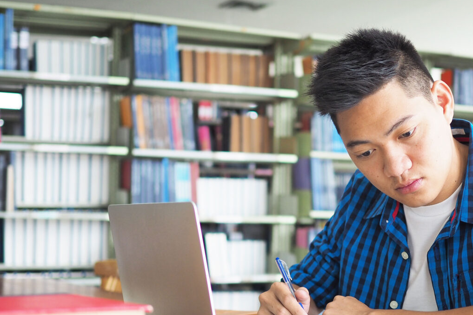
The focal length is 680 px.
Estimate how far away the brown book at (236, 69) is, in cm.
405.1
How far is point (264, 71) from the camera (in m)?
4.145
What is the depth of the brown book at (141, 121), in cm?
376.4
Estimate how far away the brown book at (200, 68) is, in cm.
397.3
